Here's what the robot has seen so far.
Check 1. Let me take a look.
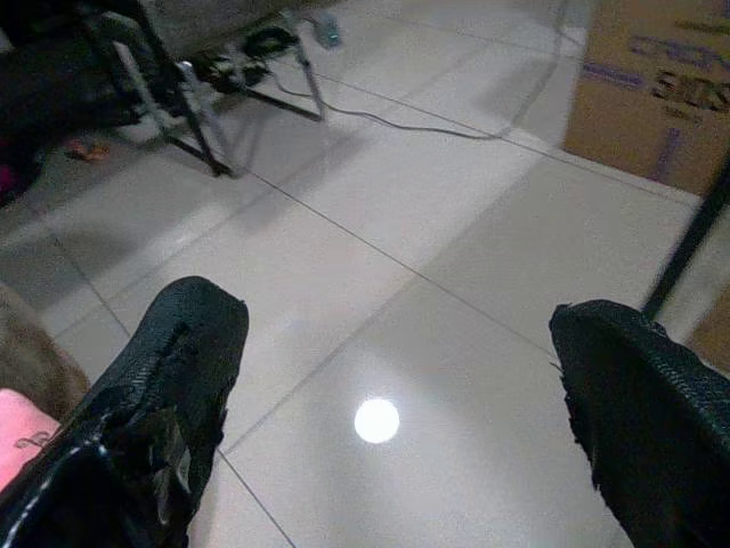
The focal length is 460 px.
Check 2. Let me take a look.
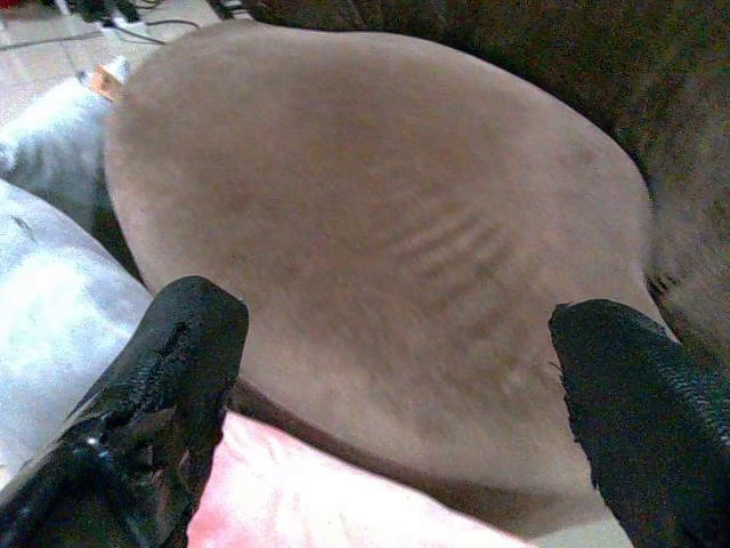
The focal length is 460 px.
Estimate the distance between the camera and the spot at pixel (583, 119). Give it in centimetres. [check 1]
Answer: 115.7cm
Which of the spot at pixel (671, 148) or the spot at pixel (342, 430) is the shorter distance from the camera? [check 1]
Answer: the spot at pixel (342, 430)
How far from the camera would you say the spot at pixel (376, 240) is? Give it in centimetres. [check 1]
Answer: 114.1cm
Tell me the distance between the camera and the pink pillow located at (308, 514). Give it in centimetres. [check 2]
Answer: 26.6cm
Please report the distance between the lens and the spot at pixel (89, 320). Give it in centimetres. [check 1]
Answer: 112.1cm
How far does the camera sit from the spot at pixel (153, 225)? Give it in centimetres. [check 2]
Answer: 37.8cm
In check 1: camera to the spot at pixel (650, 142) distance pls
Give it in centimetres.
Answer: 107.1cm
